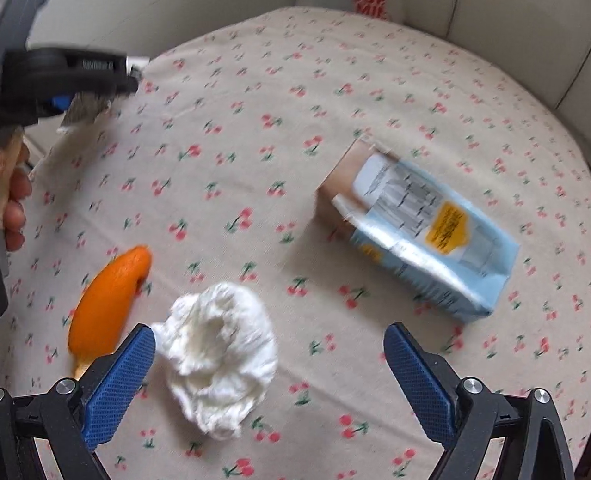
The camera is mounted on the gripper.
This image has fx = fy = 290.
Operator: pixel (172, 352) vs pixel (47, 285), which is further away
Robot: Farther: pixel (47, 285)
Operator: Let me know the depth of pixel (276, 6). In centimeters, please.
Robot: Looks like 54.7 cm.
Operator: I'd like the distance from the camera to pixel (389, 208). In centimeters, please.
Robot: Maybe 15.2 cm.
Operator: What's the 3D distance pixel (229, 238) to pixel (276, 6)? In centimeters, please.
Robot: Straight line: 70.3 cm.
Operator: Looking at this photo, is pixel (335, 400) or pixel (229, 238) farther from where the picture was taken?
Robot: Pixel (229, 238).
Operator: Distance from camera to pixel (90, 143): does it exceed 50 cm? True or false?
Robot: false
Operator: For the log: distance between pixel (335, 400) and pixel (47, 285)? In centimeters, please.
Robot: Just about 22.7 cm.
